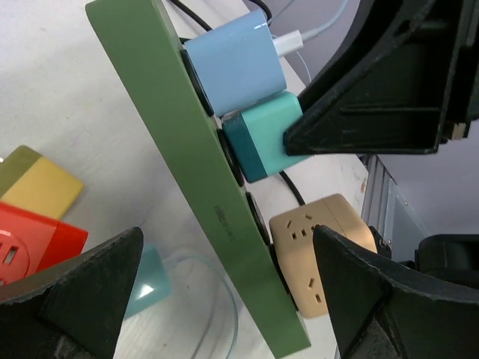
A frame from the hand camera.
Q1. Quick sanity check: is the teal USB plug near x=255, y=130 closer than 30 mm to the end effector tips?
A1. No.

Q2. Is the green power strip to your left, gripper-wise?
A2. Yes.

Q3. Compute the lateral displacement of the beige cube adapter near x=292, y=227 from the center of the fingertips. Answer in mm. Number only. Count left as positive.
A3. -40

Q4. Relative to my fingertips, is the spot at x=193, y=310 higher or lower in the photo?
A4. Lower.

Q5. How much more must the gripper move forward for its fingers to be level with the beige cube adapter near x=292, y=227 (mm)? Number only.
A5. 25

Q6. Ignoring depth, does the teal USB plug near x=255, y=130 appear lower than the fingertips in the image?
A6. No.

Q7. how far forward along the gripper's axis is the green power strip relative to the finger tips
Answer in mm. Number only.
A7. 49

